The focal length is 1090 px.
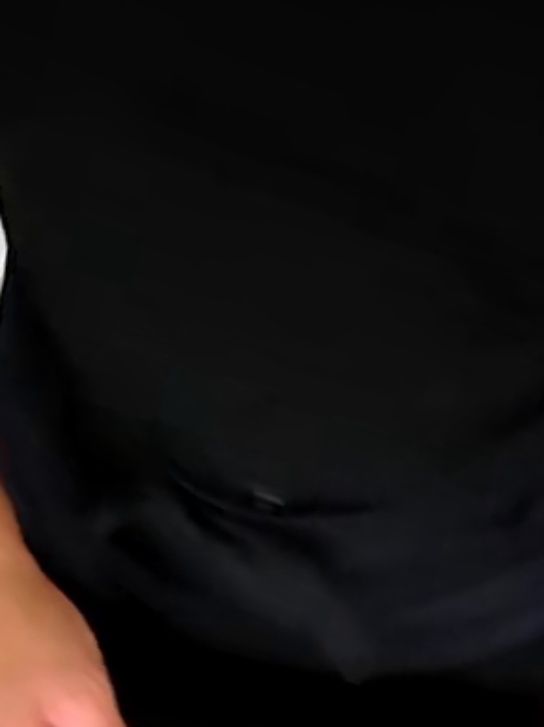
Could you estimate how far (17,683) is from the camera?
0.437 meters

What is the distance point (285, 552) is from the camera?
0.495 meters

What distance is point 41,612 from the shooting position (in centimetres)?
45.0

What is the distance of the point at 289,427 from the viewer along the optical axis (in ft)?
1.544

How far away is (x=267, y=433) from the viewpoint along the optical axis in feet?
1.560

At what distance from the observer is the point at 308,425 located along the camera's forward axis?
0.466 m

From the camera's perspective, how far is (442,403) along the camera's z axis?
1.407 feet

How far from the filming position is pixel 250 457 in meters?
0.484
